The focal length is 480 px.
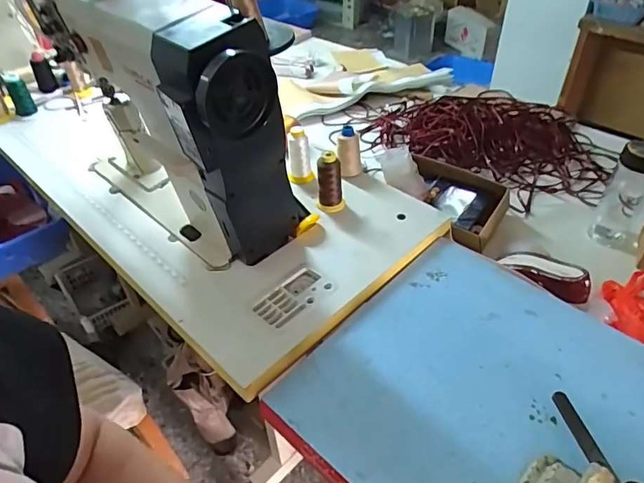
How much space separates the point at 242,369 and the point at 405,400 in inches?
9.89

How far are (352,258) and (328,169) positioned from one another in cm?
18.9

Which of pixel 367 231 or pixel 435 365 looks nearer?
pixel 435 365

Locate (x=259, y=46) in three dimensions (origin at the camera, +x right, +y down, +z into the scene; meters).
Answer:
(-0.081, -0.253, 0.621)

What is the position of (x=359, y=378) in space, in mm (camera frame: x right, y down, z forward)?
(59, 215, 750)

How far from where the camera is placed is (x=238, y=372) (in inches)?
28.72

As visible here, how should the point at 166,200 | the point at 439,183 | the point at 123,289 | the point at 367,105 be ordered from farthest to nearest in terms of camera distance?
the point at 123,289
the point at 367,105
the point at 439,183
the point at 166,200

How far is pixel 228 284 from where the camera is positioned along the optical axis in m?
0.86

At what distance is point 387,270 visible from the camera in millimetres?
890

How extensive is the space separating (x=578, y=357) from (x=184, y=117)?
0.71 metres

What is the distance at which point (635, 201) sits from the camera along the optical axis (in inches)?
38.96

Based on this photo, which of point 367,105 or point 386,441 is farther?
point 367,105

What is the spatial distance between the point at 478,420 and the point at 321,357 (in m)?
0.26

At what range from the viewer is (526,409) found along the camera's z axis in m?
0.70

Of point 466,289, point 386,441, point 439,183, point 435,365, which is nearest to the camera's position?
point 386,441

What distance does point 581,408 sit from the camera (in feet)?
2.33

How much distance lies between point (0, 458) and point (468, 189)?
1.05 m

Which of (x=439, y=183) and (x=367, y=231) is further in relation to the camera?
(x=439, y=183)

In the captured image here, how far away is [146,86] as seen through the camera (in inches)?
27.01

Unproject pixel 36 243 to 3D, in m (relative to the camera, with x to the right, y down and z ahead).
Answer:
(-0.773, 0.005, 1.320)

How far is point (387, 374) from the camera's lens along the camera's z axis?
75.3 cm

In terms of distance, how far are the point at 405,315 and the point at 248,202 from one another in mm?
328

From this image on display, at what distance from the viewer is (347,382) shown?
0.74 m
